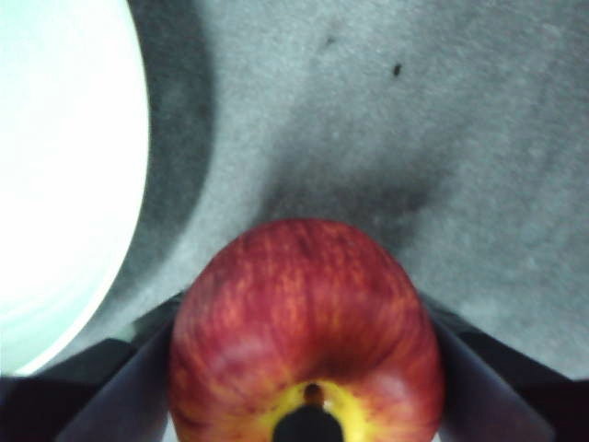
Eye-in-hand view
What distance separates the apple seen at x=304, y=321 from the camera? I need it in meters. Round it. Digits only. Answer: 0.08
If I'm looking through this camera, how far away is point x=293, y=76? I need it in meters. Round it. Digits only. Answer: 0.14
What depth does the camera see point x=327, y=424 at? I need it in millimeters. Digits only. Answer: 76
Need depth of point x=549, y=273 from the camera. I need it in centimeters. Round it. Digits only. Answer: 14
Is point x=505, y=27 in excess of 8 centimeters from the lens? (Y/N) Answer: Y.
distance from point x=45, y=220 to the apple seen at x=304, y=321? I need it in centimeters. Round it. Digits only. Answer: 12
